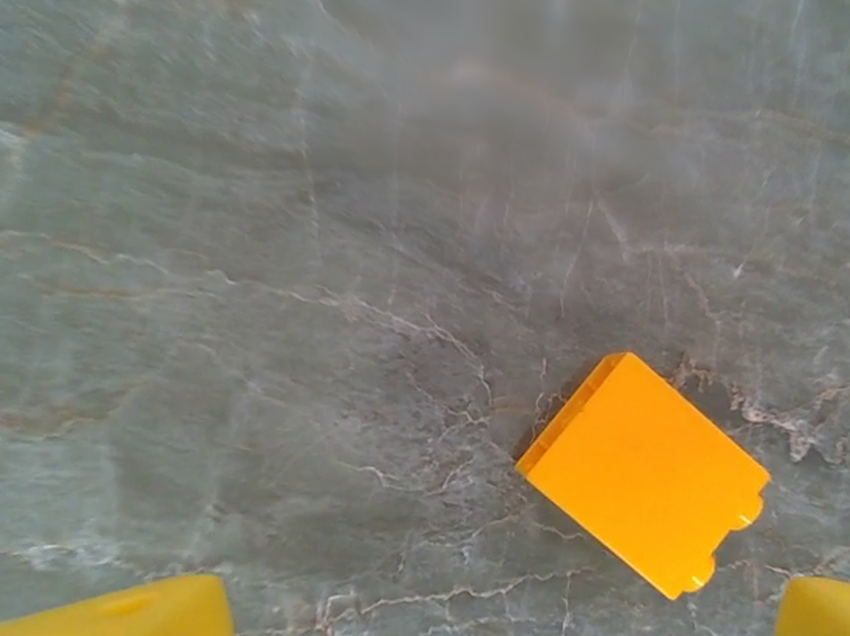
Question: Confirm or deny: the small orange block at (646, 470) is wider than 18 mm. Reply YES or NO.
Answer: YES.

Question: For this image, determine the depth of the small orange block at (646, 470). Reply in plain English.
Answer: I'd estimate 117 mm.

